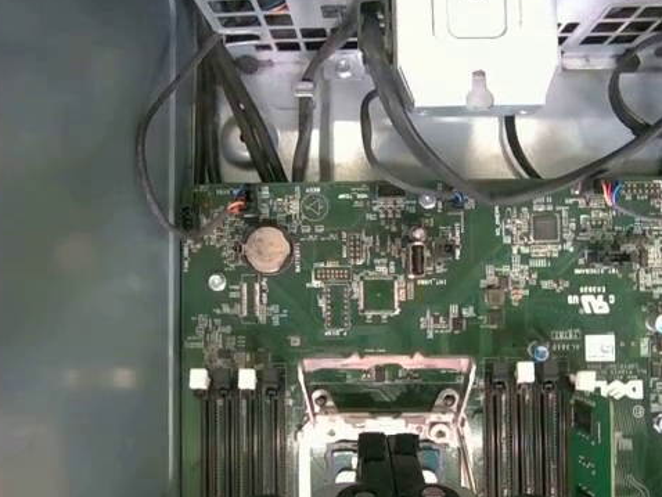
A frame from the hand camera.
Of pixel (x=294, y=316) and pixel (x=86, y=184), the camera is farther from pixel (x=294, y=316).
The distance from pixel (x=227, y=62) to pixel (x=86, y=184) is 10.8 cm.
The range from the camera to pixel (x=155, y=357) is 22.8 cm.
